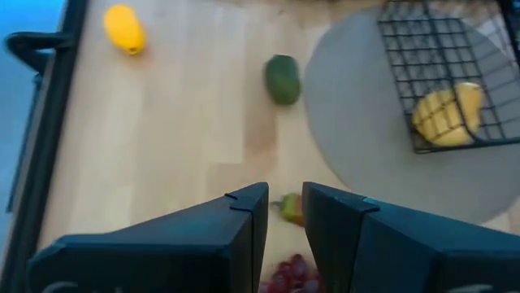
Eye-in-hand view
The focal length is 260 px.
1. If the image were flipped vertically, which would be further left, the green fruit at pixel (282,76) or the yellow fruit at pixel (123,28)?
[A] the yellow fruit [B] the green fruit
A
2. Splitting the image with a vertical line between the yellow fruit at pixel (123,28) and the green fruit at pixel (282,76), is the green fruit at pixel (282,76) in the right or left part?
[A] right [B] left
A
